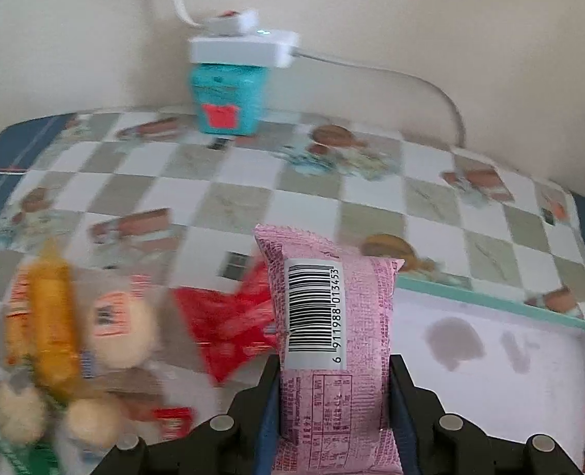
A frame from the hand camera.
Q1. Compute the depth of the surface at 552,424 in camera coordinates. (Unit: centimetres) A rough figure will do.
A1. Close to 17 centimetres.

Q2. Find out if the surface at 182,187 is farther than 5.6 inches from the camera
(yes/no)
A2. yes

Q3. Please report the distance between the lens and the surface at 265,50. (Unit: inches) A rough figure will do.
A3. Close to 11 inches.

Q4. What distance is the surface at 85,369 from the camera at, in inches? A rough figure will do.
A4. Maybe 7 inches.

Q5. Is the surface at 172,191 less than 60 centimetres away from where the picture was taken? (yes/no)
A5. yes

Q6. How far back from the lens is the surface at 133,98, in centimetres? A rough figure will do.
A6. Close to 42 centimetres.

